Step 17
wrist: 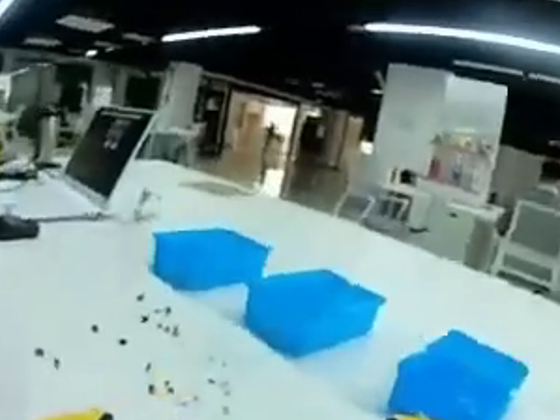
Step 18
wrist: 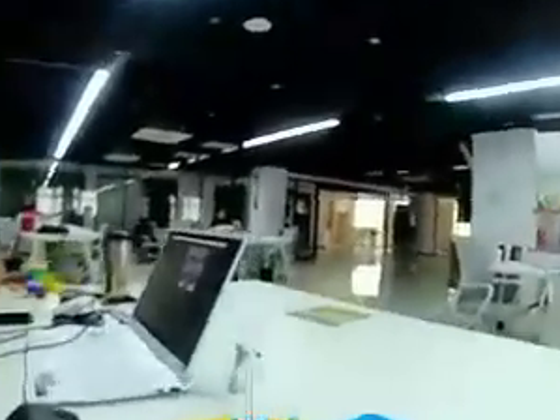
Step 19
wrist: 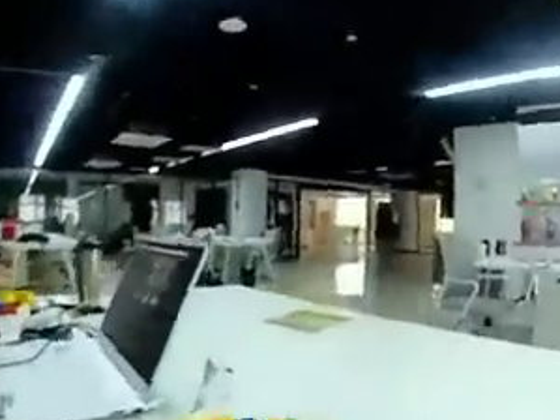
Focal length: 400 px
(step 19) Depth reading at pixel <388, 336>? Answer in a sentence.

The camera is 0.92 meters from pixel <388, 336>.

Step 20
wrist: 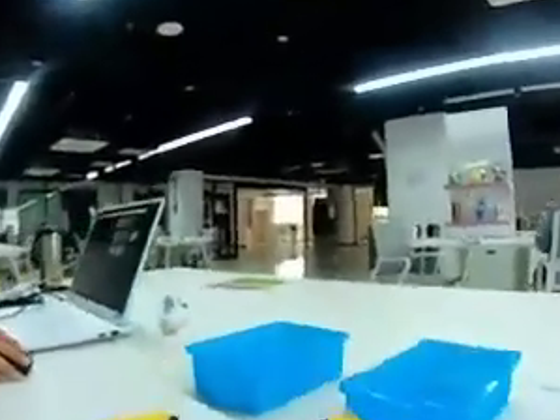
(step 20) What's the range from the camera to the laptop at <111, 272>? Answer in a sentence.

It's roughly 0.73 meters from the lens.

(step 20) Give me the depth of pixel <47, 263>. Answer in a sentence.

It's 1.25 meters away.

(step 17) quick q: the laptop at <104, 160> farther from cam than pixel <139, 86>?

no

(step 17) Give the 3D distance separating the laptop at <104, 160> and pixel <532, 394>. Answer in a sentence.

It's about 0.97 meters.

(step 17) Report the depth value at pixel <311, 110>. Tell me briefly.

About 4.92 meters from the camera.

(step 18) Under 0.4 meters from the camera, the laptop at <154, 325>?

no

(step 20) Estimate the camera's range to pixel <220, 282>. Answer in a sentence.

Its depth is about 1.29 meters.

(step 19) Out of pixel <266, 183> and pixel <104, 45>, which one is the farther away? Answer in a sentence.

Pixel <266, 183> lies farther out.

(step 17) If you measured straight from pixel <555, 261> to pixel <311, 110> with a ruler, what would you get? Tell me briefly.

Around 3.49 meters, point to point.

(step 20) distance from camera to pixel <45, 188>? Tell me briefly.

4.86 meters.

